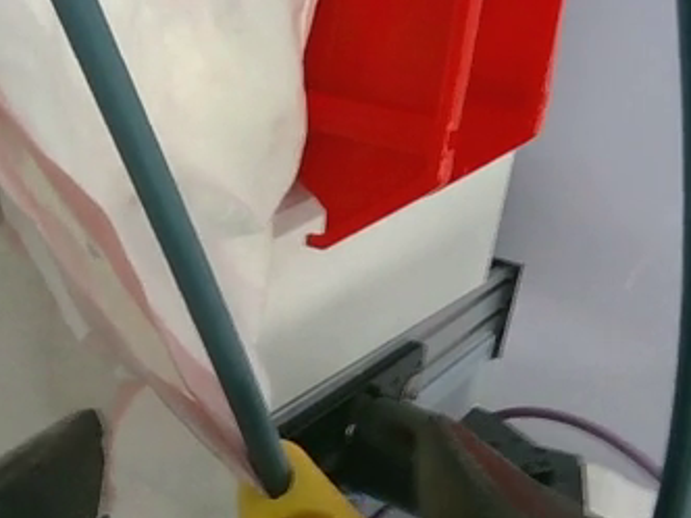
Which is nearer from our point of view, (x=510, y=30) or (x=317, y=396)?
(x=510, y=30)

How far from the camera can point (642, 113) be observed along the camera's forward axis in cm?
67.4

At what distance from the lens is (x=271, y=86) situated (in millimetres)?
293

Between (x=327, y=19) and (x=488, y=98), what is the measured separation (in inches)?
4.40

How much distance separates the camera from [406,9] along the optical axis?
0.301 m

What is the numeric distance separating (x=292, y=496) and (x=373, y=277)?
330 mm

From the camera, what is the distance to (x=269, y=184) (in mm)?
314

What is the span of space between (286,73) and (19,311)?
0.413ft

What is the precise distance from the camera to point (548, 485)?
0.416 meters

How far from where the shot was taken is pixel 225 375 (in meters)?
0.142

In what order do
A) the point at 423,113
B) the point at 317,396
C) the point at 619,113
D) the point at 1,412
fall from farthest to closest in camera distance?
1. the point at 619,113
2. the point at 317,396
3. the point at 423,113
4. the point at 1,412

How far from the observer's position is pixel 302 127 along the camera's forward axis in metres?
0.319

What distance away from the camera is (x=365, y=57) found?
31.5 cm

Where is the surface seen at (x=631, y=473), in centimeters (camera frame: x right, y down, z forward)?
(25.4, 19.1, 73.0)

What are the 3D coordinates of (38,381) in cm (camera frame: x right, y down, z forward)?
(-9.9, 4.0, 25.6)

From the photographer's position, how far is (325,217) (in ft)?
1.125

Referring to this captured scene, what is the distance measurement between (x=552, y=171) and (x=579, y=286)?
0.332ft

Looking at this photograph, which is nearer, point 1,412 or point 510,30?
point 1,412

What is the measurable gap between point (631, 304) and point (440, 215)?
9.72 inches

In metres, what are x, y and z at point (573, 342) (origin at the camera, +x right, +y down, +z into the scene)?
(0.201, 0.075, 0.735)

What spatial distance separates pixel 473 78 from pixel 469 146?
33 mm

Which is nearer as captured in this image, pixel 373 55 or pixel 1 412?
pixel 1 412

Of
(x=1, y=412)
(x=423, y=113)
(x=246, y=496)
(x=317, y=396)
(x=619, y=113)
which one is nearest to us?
(x=246, y=496)
